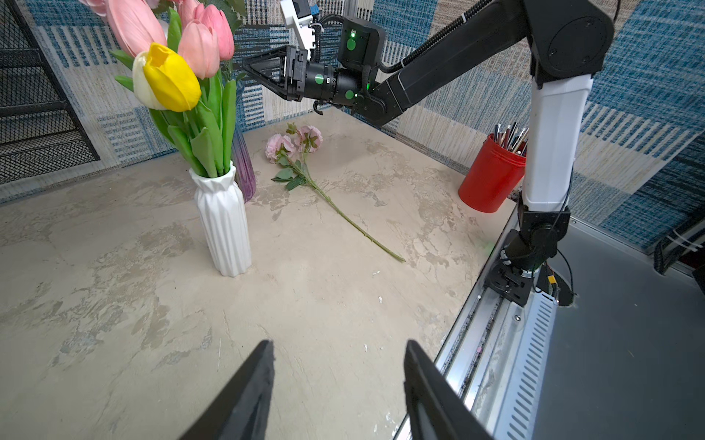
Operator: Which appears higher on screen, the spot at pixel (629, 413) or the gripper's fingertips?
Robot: the gripper's fingertips
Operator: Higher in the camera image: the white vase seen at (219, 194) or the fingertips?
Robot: the white vase seen at (219, 194)
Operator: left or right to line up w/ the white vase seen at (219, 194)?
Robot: left
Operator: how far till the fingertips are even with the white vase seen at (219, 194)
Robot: 0.224 m
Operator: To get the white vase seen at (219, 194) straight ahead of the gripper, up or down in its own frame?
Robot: down
